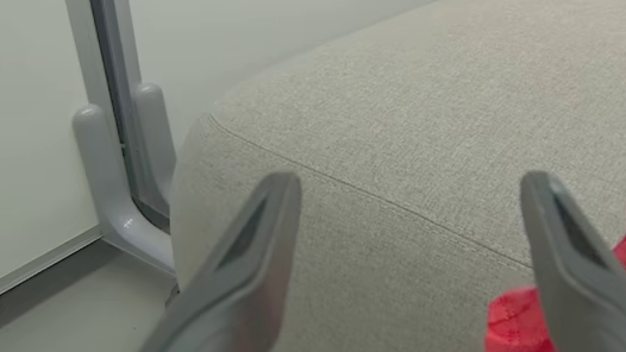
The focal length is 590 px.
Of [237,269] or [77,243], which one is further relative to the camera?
[77,243]

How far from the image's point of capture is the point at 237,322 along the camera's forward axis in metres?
0.079

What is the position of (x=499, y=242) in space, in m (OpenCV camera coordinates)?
(0.108, 0.039, 0.327)

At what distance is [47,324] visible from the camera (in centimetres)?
77.7

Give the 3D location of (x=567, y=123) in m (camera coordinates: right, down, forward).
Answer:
(0.180, -0.038, 0.387)

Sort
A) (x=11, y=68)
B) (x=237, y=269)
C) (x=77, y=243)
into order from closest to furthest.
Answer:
(x=237, y=269) < (x=11, y=68) < (x=77, y=243)

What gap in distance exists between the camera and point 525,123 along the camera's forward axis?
39.3 centimetres

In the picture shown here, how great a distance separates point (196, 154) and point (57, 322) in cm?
40.2

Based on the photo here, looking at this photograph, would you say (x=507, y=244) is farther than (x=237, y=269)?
Yes

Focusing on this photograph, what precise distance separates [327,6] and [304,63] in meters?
0.476

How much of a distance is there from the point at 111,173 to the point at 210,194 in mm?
350

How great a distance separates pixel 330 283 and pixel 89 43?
0.462 meters

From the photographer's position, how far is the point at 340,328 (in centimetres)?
40.8

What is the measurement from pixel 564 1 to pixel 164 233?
578mm

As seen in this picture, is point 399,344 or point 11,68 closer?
point 399,344

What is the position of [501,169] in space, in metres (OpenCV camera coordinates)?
(0.121, -0.004, 0.361)

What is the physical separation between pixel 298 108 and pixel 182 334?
39.5cm

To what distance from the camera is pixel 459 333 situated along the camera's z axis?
0.335 meters

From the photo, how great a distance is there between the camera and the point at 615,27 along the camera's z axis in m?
0.540

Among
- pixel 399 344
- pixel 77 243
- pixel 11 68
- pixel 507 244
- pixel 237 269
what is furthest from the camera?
pixel 77 243

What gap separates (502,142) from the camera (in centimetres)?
38.1

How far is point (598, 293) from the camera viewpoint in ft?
0.210

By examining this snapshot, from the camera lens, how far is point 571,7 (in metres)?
0.602
